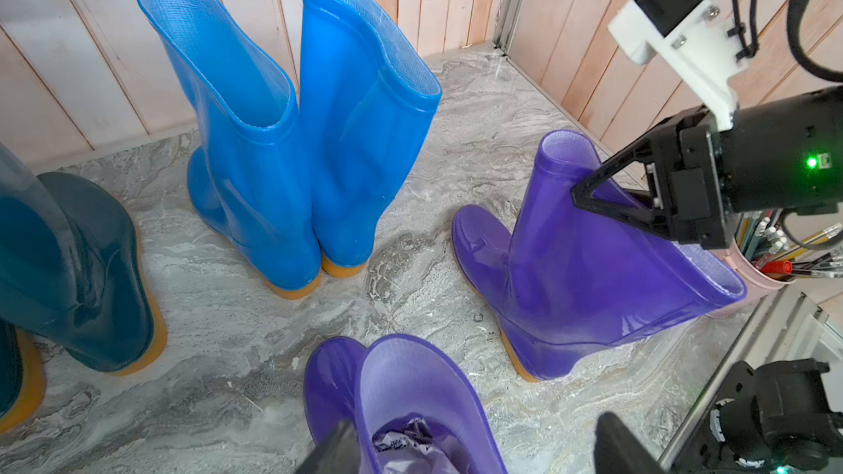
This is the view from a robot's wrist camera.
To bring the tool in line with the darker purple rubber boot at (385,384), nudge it left.
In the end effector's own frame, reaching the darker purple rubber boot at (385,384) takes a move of 5.0 cm to the left, 7.7 cm down and 8.0 cm forward.
